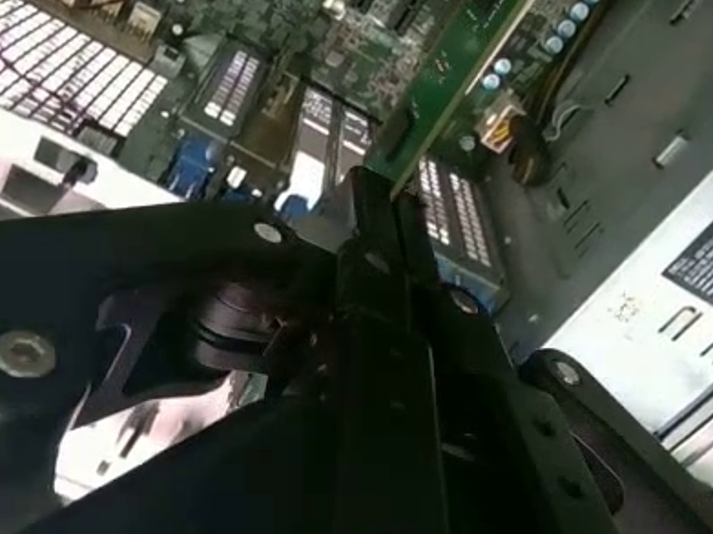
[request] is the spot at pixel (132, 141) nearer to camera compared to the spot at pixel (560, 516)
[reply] Nope
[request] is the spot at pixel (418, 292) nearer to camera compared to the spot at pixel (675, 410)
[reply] Yep
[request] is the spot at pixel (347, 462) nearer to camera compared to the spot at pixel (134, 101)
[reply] Yep
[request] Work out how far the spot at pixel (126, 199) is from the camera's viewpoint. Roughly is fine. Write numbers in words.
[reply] Two hundred twenty-eight millimetres
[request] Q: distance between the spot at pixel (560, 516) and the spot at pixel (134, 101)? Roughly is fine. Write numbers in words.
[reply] Two hundred fifty-seven millimetres
